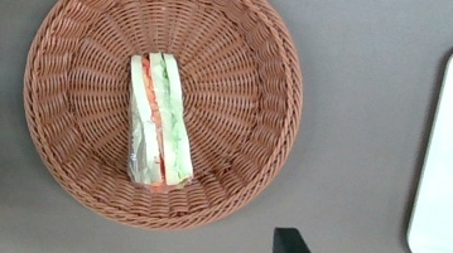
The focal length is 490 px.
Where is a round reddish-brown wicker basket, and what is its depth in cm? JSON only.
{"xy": [67, 48], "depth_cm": 54.7}
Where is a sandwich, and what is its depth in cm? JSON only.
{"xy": [160, 121], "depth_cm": 48.1}
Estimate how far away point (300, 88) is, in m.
0.503
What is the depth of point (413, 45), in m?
0.546
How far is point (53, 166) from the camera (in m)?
0.529
